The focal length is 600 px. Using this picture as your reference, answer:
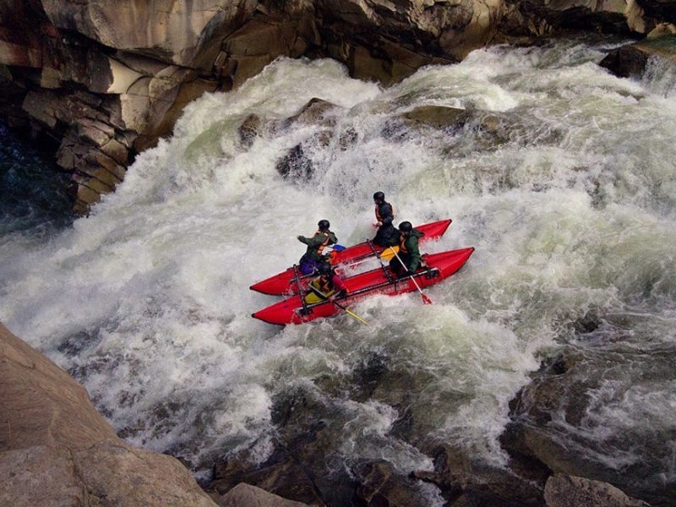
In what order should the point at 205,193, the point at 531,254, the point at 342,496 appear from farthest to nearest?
the point at 205,193, the point at 531,254, the point at 342,496

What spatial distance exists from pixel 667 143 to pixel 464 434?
5.81 meters

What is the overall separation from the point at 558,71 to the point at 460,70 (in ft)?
6.12

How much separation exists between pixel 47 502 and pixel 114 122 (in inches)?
395

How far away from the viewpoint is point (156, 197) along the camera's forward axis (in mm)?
11922

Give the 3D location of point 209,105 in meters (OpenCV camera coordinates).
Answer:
(-2.71, -3.13, 12.69)

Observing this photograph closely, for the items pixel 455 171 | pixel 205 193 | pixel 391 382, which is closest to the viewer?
pixel 391 382

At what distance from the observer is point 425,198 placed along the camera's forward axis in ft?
31.8

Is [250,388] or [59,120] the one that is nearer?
[250,388]

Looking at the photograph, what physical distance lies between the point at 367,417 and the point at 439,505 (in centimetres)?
139

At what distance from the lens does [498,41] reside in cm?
1284

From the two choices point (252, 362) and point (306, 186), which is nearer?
point (252, 362)

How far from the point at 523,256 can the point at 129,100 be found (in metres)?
8.17

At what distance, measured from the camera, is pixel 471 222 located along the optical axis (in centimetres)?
905

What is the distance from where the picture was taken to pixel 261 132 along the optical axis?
11672mm

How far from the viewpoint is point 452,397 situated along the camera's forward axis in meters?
6.11

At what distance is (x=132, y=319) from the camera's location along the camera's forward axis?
844cm

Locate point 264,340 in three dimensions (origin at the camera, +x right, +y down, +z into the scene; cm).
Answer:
(-95, 112, 779)

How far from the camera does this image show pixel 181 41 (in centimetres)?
1150

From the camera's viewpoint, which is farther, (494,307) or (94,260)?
(94,260)

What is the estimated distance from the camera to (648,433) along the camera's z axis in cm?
536

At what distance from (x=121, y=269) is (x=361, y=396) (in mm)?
5295

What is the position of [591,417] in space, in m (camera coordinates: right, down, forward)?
(2.39, 1.54, 5.64)
